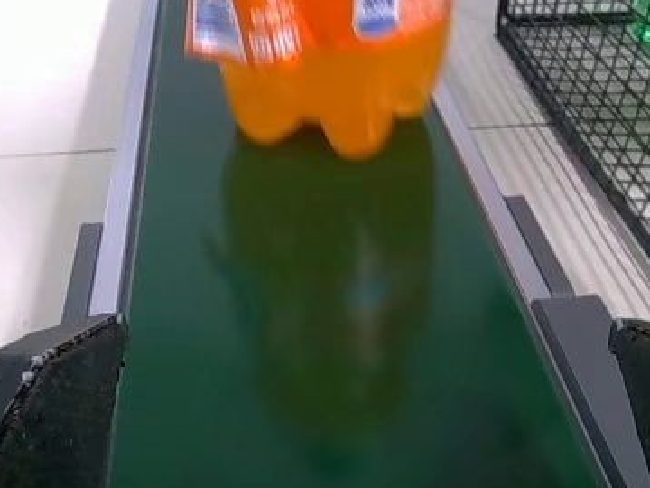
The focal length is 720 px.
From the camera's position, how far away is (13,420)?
6.5 centimetres

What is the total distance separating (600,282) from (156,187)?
0.530ft

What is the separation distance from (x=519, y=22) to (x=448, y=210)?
27.2 cm

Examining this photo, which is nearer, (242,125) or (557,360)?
(557,360)

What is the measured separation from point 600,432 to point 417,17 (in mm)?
105

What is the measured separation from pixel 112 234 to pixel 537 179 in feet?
0.640

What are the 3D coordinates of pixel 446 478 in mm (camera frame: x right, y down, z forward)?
(21, 41, 123)

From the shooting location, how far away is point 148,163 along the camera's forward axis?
206 mm

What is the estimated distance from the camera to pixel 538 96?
37.2cm

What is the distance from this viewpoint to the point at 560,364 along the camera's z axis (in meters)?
0.142

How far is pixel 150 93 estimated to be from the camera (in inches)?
9.49

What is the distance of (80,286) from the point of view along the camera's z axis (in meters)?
0.183

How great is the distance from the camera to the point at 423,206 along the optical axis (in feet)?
0.620

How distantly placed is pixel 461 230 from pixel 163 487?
3.84 inches

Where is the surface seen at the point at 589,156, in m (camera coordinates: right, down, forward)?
(0.119, -0.039, 0.327)

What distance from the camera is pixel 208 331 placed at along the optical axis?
0.154m

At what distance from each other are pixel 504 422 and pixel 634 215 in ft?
0.620

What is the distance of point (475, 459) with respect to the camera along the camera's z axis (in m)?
0.126

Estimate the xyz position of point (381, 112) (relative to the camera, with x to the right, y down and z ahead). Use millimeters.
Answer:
(15, -35, 192)
